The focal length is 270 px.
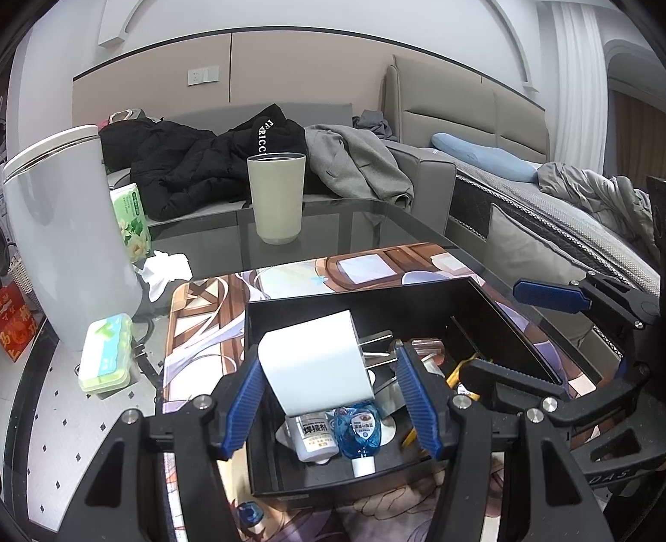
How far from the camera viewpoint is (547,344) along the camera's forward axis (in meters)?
0.221

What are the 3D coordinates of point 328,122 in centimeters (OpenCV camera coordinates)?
(-2.2, -77.2, 122.4)

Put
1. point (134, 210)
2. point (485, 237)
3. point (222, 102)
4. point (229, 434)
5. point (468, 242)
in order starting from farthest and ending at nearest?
1. point (222, 102)
2. point (468, 242)
3. point (485, 237)
4. point (134, 210)
5. point (229, 434)

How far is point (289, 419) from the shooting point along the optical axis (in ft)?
0.463

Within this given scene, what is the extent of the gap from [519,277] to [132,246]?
837 millimetres

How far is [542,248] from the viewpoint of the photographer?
52.9 centimetres

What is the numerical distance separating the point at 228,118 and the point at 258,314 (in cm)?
129.4

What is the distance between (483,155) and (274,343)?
135.5 cm

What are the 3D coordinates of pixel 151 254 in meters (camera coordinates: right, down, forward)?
(-0.296, -0.030, 0.356)

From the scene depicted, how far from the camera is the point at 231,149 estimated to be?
0.794 metres

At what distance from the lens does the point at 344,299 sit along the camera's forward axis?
0.175m

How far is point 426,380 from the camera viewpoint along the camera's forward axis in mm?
86

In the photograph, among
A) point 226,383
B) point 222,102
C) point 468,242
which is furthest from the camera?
point 222,102

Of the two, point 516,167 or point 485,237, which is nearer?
point 485,237

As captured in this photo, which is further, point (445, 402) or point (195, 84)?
point (195, 84)

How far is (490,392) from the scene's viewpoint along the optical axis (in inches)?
3.69

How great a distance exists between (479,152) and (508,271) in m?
0.774

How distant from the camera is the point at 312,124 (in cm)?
120.6

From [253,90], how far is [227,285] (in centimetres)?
129.4

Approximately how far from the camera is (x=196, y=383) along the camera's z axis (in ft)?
0.594

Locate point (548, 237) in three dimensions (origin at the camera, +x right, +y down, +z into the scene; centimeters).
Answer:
(68.2, -11.3, 62.5)

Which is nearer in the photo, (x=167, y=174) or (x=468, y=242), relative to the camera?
(x=167, y=174)

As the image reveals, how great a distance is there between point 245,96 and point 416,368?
147.8 centimetres
